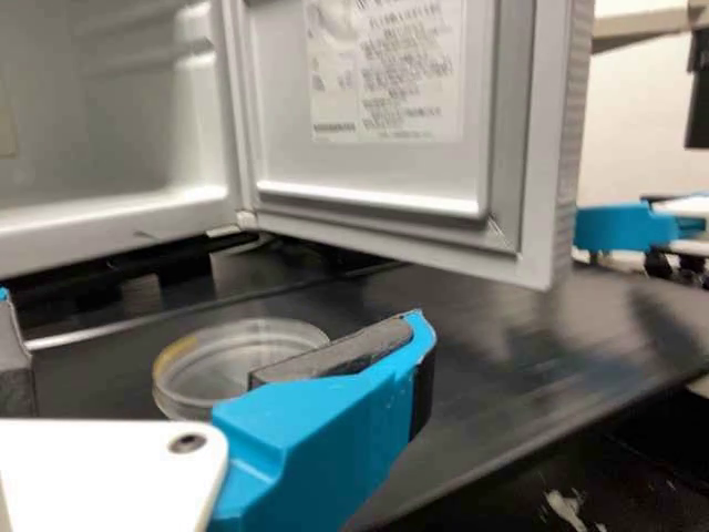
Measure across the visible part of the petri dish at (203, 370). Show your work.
Real span ≈ 9.2 cm
Edges: (156, 403), (286, 319)
Span in pixels = √((286 - 156)² + (403 - 319)²) = 155 px
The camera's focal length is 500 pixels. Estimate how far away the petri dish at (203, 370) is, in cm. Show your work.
Distance from the camera = focal length · real span / span in pixels = 500 · 9.2 / 155 = 29.7 cm
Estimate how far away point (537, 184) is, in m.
0.281
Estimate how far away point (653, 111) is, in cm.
131.4
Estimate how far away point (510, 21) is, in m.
0.269
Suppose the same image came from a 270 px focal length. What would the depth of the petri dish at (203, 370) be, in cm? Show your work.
Distance from the camera = focal length · real span / span in pixels = 270 · 9.2 / 155 = 16.0 cm
